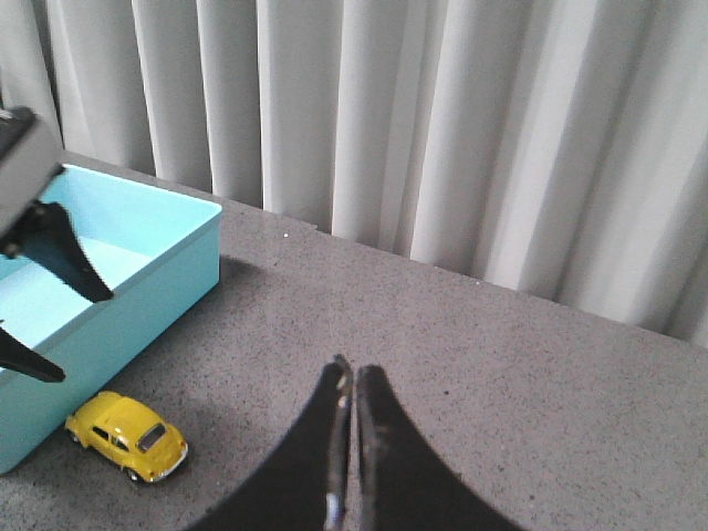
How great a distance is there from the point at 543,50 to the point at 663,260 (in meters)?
0.264

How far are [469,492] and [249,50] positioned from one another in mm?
741

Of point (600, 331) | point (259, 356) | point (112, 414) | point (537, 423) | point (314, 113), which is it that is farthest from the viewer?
point (314, 113)

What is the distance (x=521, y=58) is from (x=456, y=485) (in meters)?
0.596

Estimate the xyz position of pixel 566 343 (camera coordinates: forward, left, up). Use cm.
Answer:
(61.0, -23.3, -10.0)

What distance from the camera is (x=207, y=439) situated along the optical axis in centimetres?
47.8

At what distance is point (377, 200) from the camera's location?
73.9 cm

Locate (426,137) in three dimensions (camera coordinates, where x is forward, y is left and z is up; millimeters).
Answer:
(654, -82, 140)

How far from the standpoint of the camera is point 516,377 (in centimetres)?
56.1

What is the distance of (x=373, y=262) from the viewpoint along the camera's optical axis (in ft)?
2.377

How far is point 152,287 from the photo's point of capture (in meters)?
0.535

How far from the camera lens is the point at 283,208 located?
80.8 cm

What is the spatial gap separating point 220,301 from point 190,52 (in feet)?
1.231

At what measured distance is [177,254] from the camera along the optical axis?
0.558 meters

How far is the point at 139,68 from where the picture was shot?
0.841 meters

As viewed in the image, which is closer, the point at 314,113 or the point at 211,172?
the point at 314,113

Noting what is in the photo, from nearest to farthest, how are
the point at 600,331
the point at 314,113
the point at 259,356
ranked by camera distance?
1. the point at 259,356
2. the point at 600,331
3. the point at 314,113

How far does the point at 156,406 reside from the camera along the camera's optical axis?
50.4 cm

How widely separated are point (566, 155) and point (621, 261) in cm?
15.0

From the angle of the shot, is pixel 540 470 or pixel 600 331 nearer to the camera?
pixel 540 470

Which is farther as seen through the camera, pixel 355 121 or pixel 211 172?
pixel 211 172

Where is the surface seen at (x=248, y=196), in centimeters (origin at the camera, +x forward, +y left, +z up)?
(85.4, 17.4, 9.1)

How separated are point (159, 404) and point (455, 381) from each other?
0.940 ft
